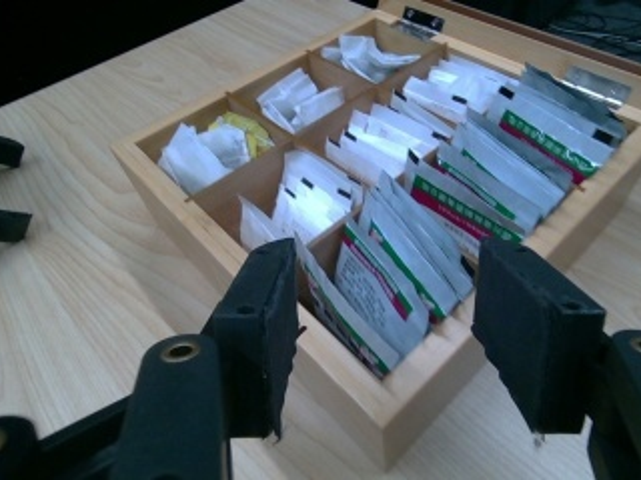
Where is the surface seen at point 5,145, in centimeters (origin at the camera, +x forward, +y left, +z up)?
(37.8, 26.1, 7.9)

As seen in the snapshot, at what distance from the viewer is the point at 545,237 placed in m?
0.19

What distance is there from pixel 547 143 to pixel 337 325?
0.14 metres

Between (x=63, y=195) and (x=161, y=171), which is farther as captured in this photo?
(x=63, y=195)

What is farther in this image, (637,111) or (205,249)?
(637,111)

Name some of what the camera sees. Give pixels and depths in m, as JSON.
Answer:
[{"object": "box", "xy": [397, 391], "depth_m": 0.155}]

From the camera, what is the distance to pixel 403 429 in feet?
0.57

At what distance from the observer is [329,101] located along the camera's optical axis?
0.29 meters

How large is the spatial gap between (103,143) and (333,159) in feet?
0.84

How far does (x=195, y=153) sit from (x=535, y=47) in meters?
0.22

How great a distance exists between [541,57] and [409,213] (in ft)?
0.55

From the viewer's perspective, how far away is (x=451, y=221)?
0.672 feet

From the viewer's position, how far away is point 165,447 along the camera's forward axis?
0.171ft

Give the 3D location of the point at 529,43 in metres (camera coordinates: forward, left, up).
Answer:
(0.271, -0.135, 0.128)

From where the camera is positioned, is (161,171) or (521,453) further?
(161,171)

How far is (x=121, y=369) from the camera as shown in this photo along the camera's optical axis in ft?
0.84

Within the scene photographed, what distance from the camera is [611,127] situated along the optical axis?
0.21 m

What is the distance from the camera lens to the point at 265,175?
25.4 centimetres
